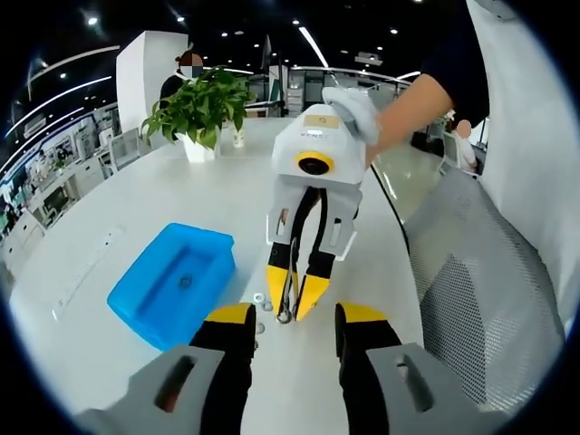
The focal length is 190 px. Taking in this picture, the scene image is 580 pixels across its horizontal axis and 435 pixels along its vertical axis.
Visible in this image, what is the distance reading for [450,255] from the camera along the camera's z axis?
0.698 feet

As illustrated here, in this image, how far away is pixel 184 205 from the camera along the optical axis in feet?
1.27

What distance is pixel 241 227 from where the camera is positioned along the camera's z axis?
33.1 centimetres

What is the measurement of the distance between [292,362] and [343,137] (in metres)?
0.21

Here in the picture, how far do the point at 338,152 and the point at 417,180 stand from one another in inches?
119.14

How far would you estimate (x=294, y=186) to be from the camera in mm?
181

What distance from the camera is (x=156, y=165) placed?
0.64 metres

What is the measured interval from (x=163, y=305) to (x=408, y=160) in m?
4.09

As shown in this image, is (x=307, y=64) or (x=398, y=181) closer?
(x=398, y=181)

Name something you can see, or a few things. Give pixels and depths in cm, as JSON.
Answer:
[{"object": "potted plant", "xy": [199, 109], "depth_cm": 42.1}]

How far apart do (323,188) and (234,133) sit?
671mm

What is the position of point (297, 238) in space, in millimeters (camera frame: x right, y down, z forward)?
(4, 20, 180)

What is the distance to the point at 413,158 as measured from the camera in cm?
343.2

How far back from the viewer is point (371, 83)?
14.493ft

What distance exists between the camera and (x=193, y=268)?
0.25 metres

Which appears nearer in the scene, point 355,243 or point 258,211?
point 355,243

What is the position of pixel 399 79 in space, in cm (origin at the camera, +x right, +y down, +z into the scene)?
(322.0, -424.1, 402.4)

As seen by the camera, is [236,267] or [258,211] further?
[258,211]
